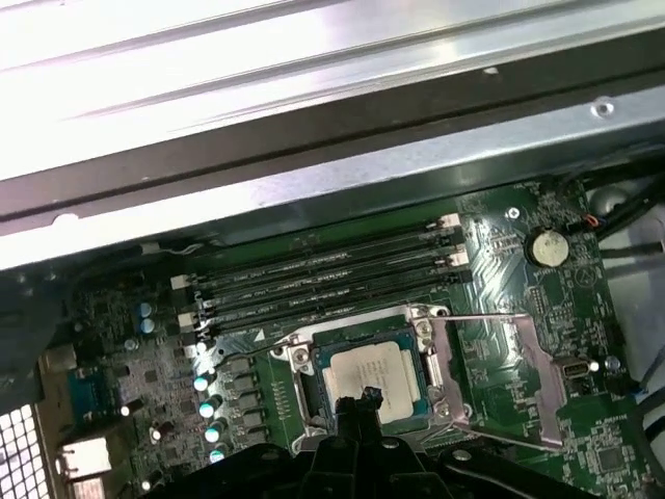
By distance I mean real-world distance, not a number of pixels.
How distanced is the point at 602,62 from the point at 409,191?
0.379 feet

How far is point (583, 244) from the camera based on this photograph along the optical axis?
237mm

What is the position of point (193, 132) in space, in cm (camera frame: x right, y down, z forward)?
(-2.9, -2.6, 8.6)

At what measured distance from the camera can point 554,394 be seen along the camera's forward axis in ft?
0.576

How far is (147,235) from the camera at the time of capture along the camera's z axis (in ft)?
0.291

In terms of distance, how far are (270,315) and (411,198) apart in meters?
0.103

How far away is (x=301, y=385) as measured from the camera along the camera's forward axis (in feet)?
0.772

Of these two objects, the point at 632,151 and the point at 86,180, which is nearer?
the point at 86,180

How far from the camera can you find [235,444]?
0.777 ft

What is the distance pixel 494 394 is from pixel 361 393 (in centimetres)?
7.7

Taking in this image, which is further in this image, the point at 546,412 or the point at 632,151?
the point at 632,151

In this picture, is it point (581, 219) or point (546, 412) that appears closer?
point (546, 412)

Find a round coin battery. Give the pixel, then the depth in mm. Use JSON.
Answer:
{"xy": [548, 246], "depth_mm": 231}

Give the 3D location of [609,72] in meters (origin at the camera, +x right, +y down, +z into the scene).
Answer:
(0.058, -0.038, 0.085)

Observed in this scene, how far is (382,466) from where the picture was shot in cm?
10.1

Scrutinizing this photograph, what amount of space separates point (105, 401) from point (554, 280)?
0.884ft

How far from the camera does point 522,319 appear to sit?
0.184 m

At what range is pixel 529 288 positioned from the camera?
23.7 cm
